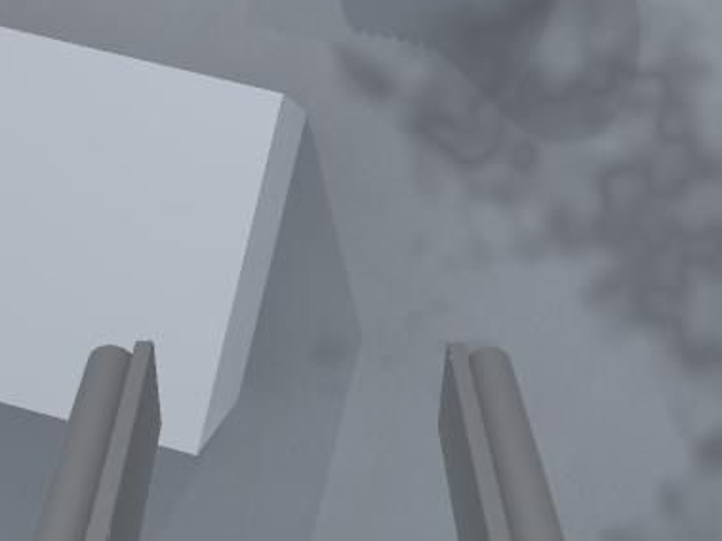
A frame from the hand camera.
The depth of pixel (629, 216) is fourteen centimetres.
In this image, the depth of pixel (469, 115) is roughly fourteen centimetres.
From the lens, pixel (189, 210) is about twelve centimetres away.
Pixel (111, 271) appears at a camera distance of twelve centimetres.
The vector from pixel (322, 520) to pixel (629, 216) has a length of seven centimetres.
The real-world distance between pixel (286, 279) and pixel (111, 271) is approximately four centimetres.
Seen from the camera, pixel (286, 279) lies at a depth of fifteen centimetres.
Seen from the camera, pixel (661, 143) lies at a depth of fourteen centimetres.
